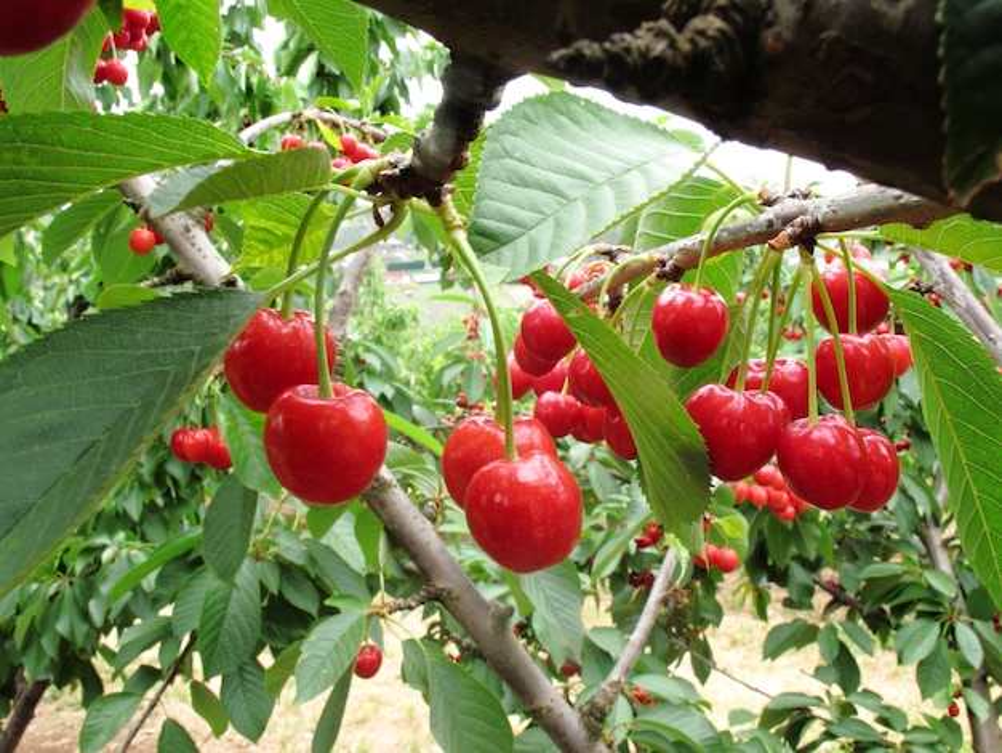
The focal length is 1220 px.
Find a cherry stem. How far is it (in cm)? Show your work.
Position in the image: (490, 308)
Opposite edges: (448, 199), (516, 455)
Size in the image = √((516 − 448)² + (455 − 199)²) = 265 px
Physical size ≈ 5.1 cm
Distance from the camera = focal length × physical size / size in the image = 1220 × 5.1 / 265 = 23.5 cm
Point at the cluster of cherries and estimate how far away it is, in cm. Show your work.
Position in the image: (783, 402)
Opposite edges: (658, 297), (898, 470)
Size in the image = √((898 − 658)² + (470 − 297)²) = 296 px
Physical size ≈ 6.8 cm
Distance from the camera = focal length × physical size / size in the image = 1220 × 6.8 / 296 = 28.0 cm
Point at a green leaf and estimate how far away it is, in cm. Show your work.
Position in the image: (645, 418)
Opposite edges: (543, 274), (700, 547)
Size in the image = √((700 − 543)² + (547 − 274)²) = 315 px
Physical size ≈ 6.5 cm
Distance from the camera = focal length × physical size / size in the image = 1220 × 6.5 / 315 = 25.2 cm
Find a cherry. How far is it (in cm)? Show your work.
Position in the image: (525, 511)
Opposite edges: (488, 463), (561, 561)
Size in the image = √((561 − 488)² + (561 − 463)²) = 122 px
Physical size ≈ 2.5 cm
Distance from the camera = focal length × physical size / size in the image = 1220 × 2.5 / 122 = 25.0 cm
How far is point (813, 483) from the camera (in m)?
0.270
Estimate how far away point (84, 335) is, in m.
0.219
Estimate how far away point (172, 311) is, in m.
0.227
